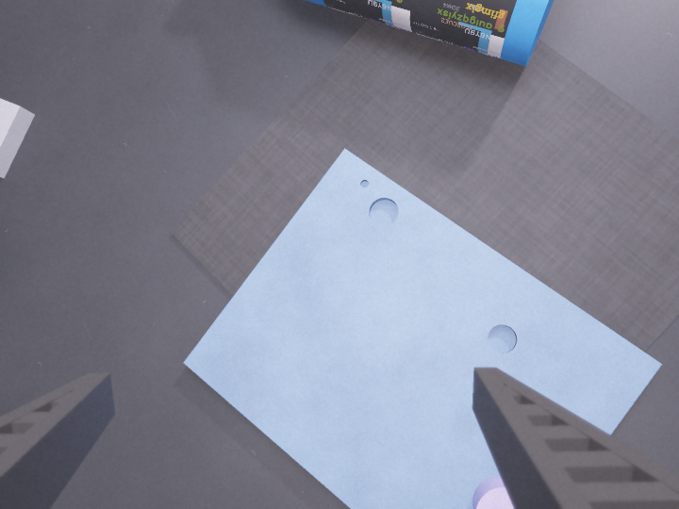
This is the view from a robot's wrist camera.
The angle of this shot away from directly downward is 14 deg.
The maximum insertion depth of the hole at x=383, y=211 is 0.2 inches.
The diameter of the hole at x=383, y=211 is 0.7 inches.
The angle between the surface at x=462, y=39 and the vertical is 2 deg.
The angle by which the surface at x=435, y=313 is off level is 0 deg.
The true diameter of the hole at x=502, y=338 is 0.6 inches.
